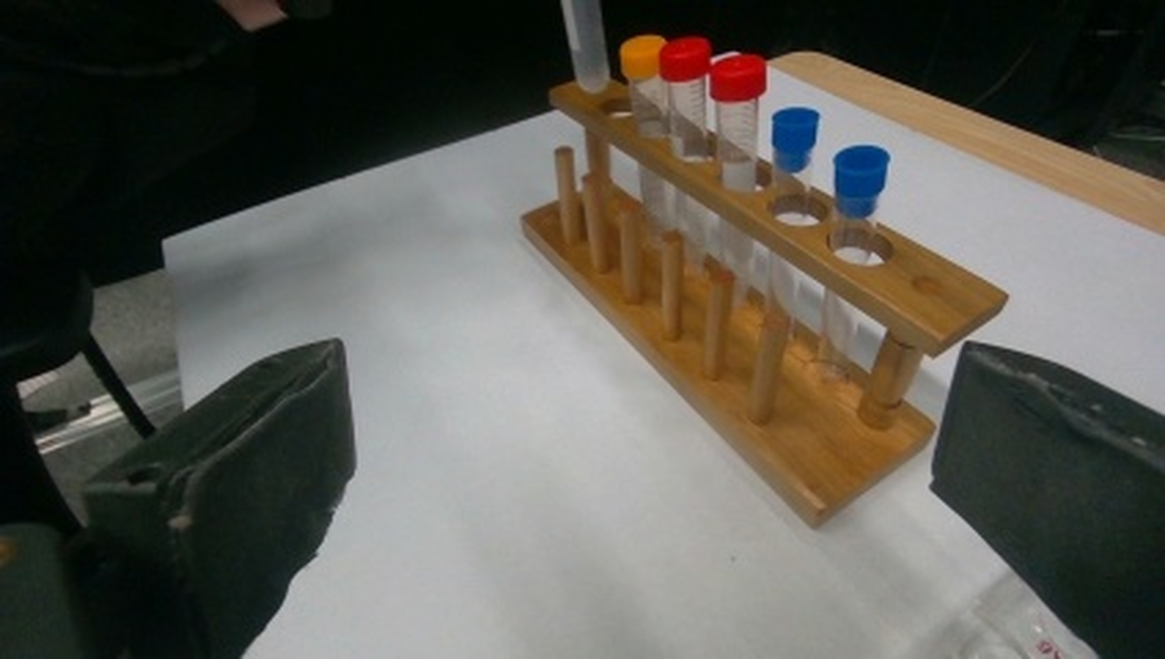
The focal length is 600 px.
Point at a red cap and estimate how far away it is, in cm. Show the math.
Pixel: (743, 70)
Edge pixels: (713, 78), (765, 78)
Apparent span = 765 - 713 = 52 px
Actual span ≈ 1.9 cm
Depth = focal length × actual span / apparent span = 600 × 1.9 / 52 = 21.9 cm
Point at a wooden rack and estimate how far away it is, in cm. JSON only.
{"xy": [822, 432], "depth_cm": 24.3}
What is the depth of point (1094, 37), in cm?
124.7
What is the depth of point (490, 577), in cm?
22.6
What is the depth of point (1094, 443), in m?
0.06
